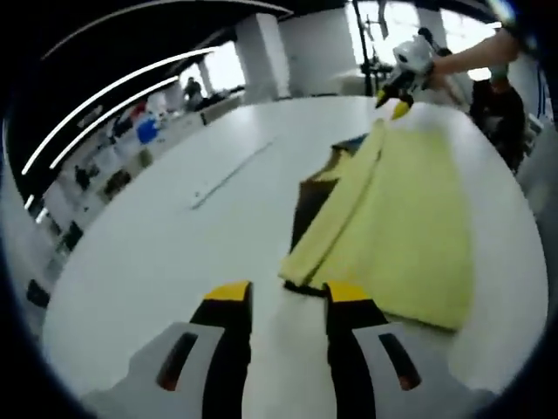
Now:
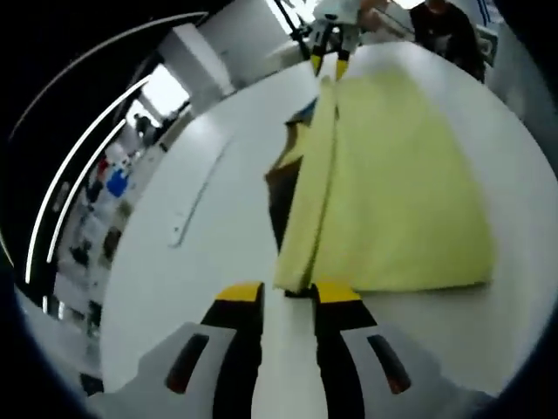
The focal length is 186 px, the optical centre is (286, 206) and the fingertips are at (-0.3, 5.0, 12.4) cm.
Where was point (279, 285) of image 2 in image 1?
[285, 275]
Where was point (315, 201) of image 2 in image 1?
[337, 218]
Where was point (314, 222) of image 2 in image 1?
[333, 236]
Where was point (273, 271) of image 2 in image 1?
[280, 264]
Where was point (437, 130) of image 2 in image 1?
[458, 199]
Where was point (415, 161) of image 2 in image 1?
[432, 217]
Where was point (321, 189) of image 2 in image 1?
[346, 211]
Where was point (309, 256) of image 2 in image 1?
[320, 262]
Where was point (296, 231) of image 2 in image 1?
[314, 238]
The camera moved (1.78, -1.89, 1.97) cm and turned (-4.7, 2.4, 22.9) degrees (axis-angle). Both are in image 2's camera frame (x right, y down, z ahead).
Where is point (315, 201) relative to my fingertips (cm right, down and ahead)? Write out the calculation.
Same point in image 1: (337, 218)
Lens distortion: small
With the camera's turn undone = (337, 218) rotated by (4.7, -2.4, -22.9) degrees = (327, 184)
Shift in y = 184 − 201 = -17 px
Pixels from centre = 184 − 206 = -22 px
Depth = (focal length × move down − pixels from centre × move ahead) ÷ shift = (186 × (-1.89) − (-22) × 1.97) ÷ (-17) = (-351.54 − (-43.34)) ÷ (-17) = -308.2 ÷ (-17) = 18.1 cm
Right of the camera = (x − centre x) × depth ÷ focal length = (315 − 286) × 18.1 ÷ 186 = 2.8 cm
Down from the camera = (y − centre y) × depth ÷ focal length = (201 − 206) × 18.1 ÷ 186 = -0.5 cm
Offset = (right, down, depth) − fingertips = (2.8, -0.5, 18.1) − (-0.3, 5.0, 12.4) = (3.1, -5.5, 5.7) cm
Would the fingertips close on that exact spot? no
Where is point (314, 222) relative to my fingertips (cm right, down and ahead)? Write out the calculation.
Same point in image 1: (333, 236)
Lens distortion: small
With the camera's turn undone = (333, 236) rotated by (4.7, -2.4, -22.9) degrees = (330, 202)
Shift in y = 202 − 222 = -20 px
Pixels from centre = 202 − 206 = -4 px
Depth = (focal length × move down − pixels from centre × move ahead) ÷ shift = (186 × (-1.89) − (-4) × 1.97) ÷ (-20) = (-351.54 − (-7.88)) ÷ (-20) = -343.66 ÷ (-20) = 17.2 cm
Right of the camera = (x − centre x) × depth ÷ focal length = (314 − 286) × 17.2 ÷ 186 = 2.6 cm
Down from the camera = (y − centre y) × depth ÷ focal length = (222 − 206) × 17.2 ÷ 186 = 1.5 cm
Offset = (right, down, depth) − fingertips = (2.6, 1.5, 17.2) − (-0.3, 5.0, 12.4) = (2.9, -3.5, 4.8) cm
Would the fingertips close on that exact spot? no
